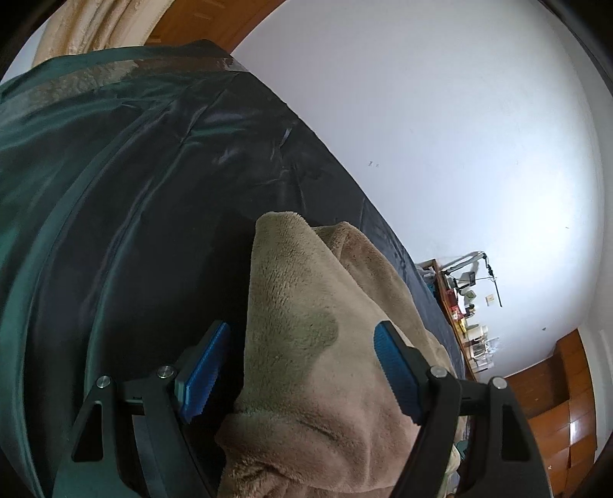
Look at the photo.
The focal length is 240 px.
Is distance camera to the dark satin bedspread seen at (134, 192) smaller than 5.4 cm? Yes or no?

No.

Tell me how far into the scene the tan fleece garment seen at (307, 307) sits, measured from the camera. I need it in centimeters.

11.9 cm.

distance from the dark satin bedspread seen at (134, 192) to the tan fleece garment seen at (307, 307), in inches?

4.8 in.

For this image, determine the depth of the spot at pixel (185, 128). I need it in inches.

6.3 in.

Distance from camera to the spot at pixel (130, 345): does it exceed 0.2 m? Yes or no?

No.

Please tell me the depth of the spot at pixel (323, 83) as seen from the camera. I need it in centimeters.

116.5 cm.

